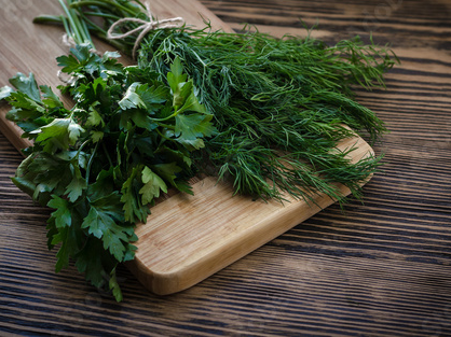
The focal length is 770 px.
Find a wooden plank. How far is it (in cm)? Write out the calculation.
Position in the image: (215, 229)
Opposite edges: (128, 266), (372, 154)
Apparent size = √((372 - 128)² + (266 - 154)²) = 268 px
Real size ≈ 19.0 cm
Depth = focal length × real size / apparent size = 770 × 19.0 / 268 = 54.6 cm
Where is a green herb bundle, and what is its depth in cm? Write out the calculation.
Position in the image: (105, 153)
Opposite edges: (79, 269), (115, 54)
Apparent size = √((115 - 79)² + (269 - 54)²) = 218 px
Real size ≈ 15.2 cm
Depth = focal length × real size / apparent size = 770 × 15.2 / 218 = 53.7 cm
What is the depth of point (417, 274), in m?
0.56
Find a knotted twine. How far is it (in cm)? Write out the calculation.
Position in the image: (142, 27)
Opposite edges: (106, 36), (182, 18)
Apparent size = √((182 - 106)² + (36 - 18)²) = 78 px
Real size ≈ 6.5 cm
Depth = focal length × real size / apparent size = 770 × 6.5 / 78 = 64.2 cm
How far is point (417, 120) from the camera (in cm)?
66.9
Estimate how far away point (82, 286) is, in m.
0.54
